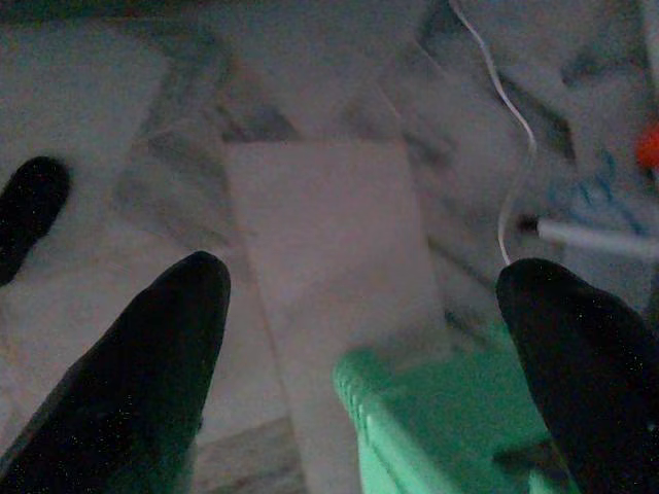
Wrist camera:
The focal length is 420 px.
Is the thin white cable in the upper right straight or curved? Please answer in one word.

Curved

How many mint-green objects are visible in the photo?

There is one mint-green object visible.

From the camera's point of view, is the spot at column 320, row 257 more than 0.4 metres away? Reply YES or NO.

YES

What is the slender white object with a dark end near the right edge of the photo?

A marker pen

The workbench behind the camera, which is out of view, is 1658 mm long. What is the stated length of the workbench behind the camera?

The workbench is stated to be 1658 mm long.

